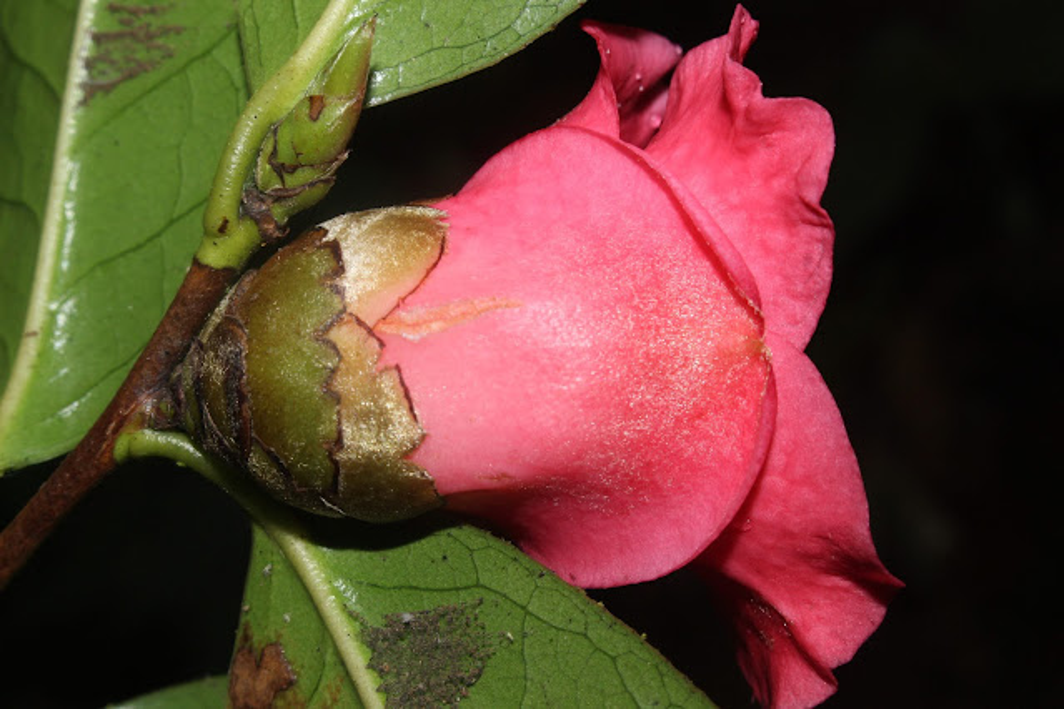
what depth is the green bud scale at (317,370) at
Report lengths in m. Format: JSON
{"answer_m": 0.095}
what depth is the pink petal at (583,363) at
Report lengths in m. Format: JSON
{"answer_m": 0.095}
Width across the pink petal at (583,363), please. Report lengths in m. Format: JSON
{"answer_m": 0.025}
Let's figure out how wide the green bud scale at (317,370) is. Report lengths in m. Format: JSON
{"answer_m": 0.016}
